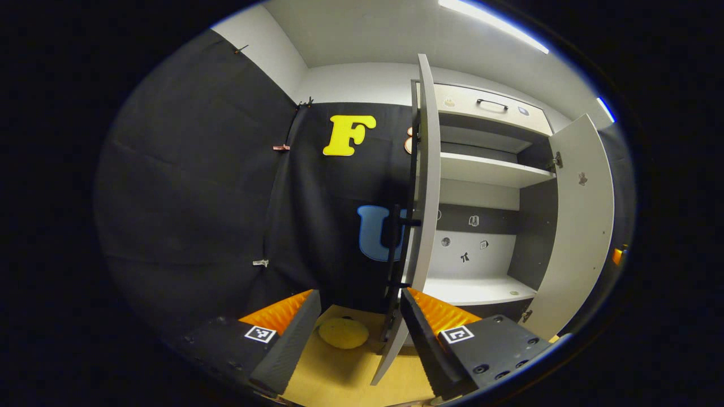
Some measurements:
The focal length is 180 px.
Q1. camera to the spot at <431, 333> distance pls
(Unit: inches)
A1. The spot at <431, 333> sits about 3 in away.

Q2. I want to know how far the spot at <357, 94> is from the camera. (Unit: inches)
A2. Around 43 in.

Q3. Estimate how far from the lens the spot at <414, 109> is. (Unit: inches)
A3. I'd estimate 18 in.

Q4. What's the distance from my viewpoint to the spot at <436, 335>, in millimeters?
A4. It's roughly 67 mm from the lens.

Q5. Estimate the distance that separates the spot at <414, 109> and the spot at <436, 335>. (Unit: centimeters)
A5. I get 58 cm.

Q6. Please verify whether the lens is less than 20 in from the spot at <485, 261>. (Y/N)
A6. N

